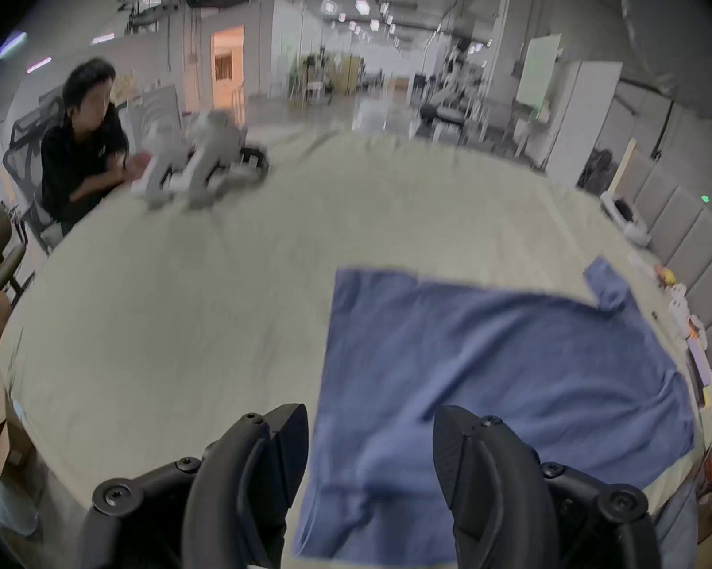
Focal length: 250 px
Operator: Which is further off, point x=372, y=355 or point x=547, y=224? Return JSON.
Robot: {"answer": "point x=547, y=224"}
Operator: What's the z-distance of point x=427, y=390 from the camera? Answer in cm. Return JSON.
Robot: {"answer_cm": 22}
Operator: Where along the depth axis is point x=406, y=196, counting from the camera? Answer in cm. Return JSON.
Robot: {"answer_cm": 48}
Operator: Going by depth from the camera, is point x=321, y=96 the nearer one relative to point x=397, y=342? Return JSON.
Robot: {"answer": false}
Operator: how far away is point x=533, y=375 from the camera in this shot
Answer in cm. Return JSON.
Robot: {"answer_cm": 23}
